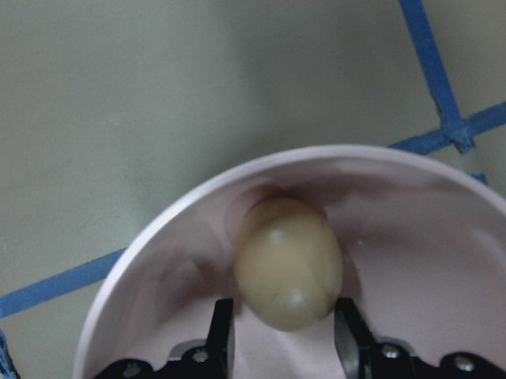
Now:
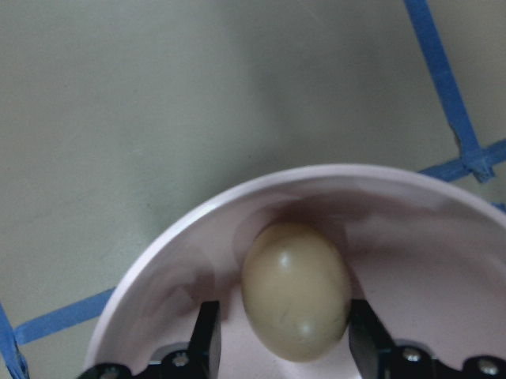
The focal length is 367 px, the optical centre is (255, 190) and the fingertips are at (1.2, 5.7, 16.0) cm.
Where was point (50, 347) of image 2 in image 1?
[29, 321]
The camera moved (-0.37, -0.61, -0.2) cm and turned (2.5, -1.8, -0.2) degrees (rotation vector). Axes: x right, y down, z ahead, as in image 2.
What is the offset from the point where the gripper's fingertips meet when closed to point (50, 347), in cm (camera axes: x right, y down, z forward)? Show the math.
Same point in image 1: (29, 321)
Lens distortion: small
With the camera's turn undone = (29, 321) rotated by (-2.5, 1.8, 0.2) degrees = (41, 336)
Disparity in y = 336 − 347 = -11 px
Pixels from centre = 336 − 190 = 146 px
Depth = (focal length × move down − pixels from centre × move ahead) / disparity = (367 × (-0.61) − 146 × (-0.2)) / (-11) = (-223.87 − (-29.2)) / (-11) = -194.67 / (-11) = 17.7 cm
Right of the camera = (x − centre x) × depth / focal length = (50 − 255) × 17.7 / 367 = -9.9 cm
Down from the camera = (y − centre y) × depth / focal length = (347 − 190) × 17.7 / 367 = 7.6 cm
From the fingertips = (right, down, depth) − fingertips = (-9.9, 7.6, 17.7) − (1.2, 5.7, 16.0) = (-11.1, 1.9, 1.7) cm
Between the fingers? no
